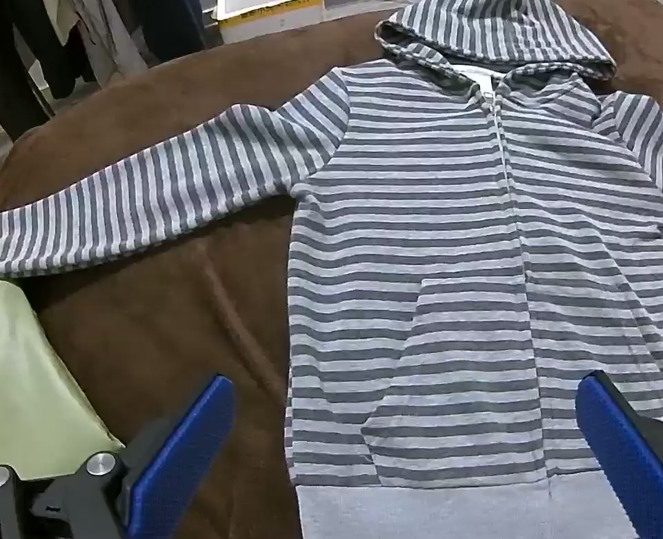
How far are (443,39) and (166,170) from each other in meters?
0.388

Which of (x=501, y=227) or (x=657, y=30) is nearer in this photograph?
(x=501, y=227)

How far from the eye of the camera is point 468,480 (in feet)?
0.943

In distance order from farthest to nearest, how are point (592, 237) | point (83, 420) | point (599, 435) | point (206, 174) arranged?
point (206, 174)
point (592, 237)
point (83, 420)
point (599, 435)

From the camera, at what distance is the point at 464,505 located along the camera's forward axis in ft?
0.917

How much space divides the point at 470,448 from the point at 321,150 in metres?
0.324

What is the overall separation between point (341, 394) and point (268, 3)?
1.147 m

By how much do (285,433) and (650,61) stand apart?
71.3cm

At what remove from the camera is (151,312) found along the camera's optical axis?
15.29 inches

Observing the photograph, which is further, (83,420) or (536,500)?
(83,420)

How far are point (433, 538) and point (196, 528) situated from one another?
0.633 ft

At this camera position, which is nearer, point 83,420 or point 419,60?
point 83,420

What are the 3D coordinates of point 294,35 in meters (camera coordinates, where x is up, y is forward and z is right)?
(0.330, 0.541, -0.063)

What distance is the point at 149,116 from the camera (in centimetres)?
50.0

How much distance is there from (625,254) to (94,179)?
0.607 meters

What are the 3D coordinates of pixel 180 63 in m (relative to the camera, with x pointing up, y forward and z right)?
(0.290, 0.537, -0.228)

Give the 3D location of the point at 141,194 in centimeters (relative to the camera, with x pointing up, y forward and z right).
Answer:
(8.1, 44.2, -21.7)

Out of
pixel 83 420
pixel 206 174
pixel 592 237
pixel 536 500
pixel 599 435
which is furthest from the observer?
pixel 206 174

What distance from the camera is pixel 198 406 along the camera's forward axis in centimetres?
9.8

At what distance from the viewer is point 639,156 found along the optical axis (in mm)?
386

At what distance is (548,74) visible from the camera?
0.446 metres

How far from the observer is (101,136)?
0.498 m

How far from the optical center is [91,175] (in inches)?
18.13
